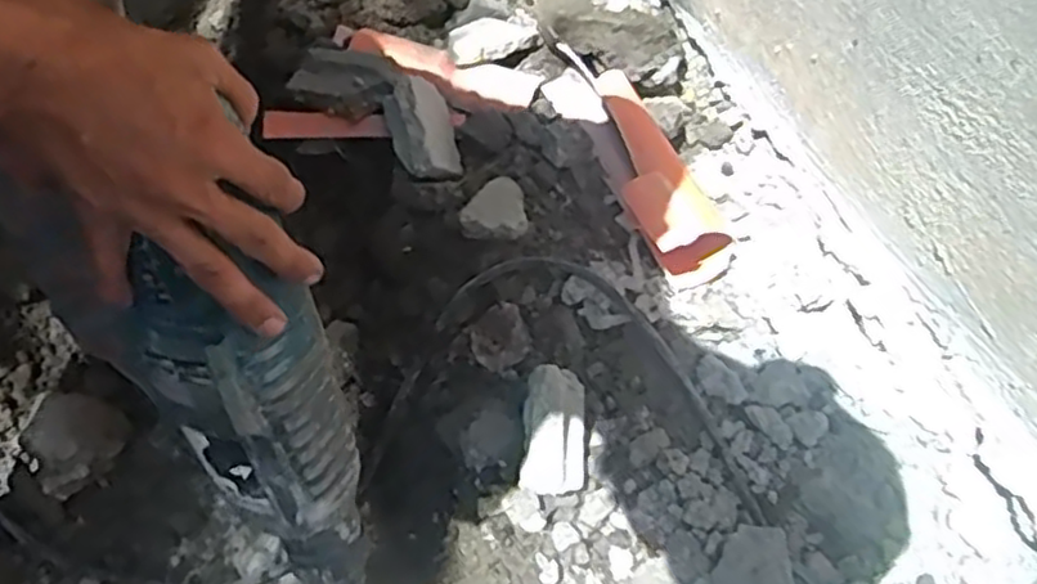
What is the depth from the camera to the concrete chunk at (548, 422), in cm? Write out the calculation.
Opposite edges: (552, 364), (552, 496)
Real size across the view ≈ 9.2 cm
Apparent size = 496 - 364 = 132 px
Focal length ≈ 830 px
Depth = focal length * real size / apparent size = 830 * 9.2 / 132 = 57.8 cm
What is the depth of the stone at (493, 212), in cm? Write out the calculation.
Opposite edges: (458, 215), (527, 216)
Real size across the view ≈ 5.7 cm
Apparent size = sqrt((527 - 458)^2 + (216 - 215)^2) = 69 px
Depth = focal length * real size / apparent size = 830 * 5.7 / 69 = 68.6 cm
